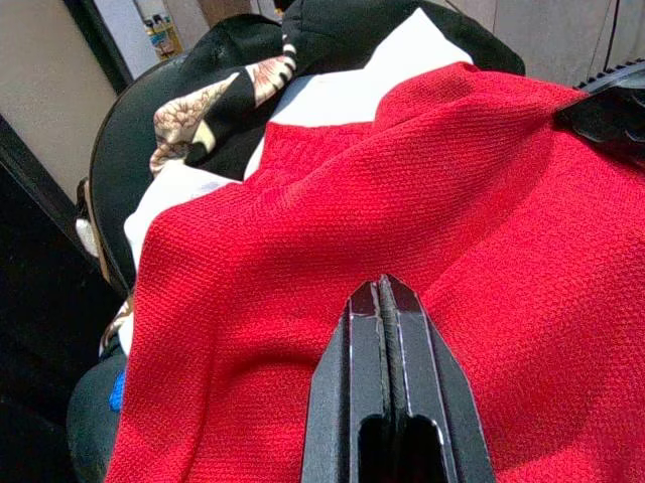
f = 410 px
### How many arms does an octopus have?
An octopus has eight arms.

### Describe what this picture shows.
A dark gripper points toward a pile of clothes or fabric on a black chair, with a red knitted piece in front and white, black and patterned pieces behind it.

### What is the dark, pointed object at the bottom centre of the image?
It is a robot gripper with its fingers close together.

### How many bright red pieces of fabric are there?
There is one bright red piece of fabric.

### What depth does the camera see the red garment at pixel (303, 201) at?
11.9 centimetres

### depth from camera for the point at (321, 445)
6.3 centimetres

